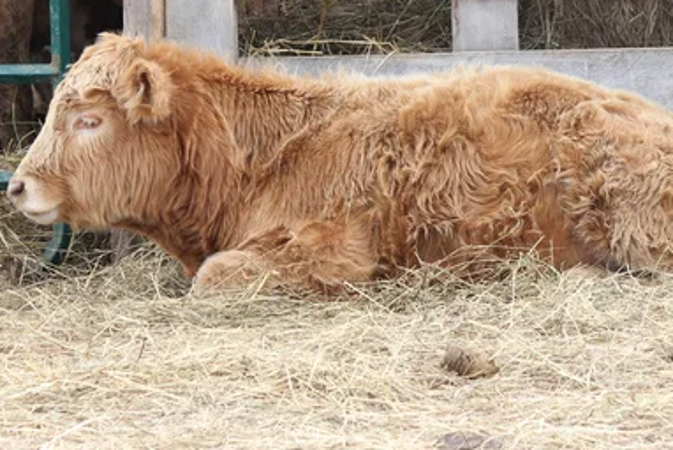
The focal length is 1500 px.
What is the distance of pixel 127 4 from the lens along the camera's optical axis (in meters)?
6.80

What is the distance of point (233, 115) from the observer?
6.09m

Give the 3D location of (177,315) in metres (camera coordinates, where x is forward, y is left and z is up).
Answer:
(5.50, 0.58, -0.33)

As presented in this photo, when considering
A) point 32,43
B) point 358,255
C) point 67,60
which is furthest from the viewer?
point 32,43

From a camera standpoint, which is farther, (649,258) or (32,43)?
(32,43)

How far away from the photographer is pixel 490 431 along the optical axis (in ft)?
12.2

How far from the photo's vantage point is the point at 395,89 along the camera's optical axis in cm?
617

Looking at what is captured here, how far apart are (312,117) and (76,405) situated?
89.5 inches

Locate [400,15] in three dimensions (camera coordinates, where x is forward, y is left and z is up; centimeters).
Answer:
(843, -36, 118)

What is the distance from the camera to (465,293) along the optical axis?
18.7 ft

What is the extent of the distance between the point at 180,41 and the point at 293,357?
96.4 inches

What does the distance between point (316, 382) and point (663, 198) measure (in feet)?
6.95

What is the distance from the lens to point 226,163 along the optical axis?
6.06m

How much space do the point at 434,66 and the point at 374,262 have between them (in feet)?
3.86

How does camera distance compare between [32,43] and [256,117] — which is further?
[32,43]

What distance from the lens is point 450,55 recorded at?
6.59 meters

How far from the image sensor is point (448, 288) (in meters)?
5.81

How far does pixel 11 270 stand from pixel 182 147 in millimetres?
1195

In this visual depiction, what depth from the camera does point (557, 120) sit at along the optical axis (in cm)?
595

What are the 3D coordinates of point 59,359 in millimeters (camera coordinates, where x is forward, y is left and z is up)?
(4797, 880, -425)

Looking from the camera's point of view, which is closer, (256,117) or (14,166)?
(256,117)

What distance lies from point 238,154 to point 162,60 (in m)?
0.48

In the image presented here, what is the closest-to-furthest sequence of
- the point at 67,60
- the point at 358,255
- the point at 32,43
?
the point at 358,255, the point at 67,60, the point at 32,43
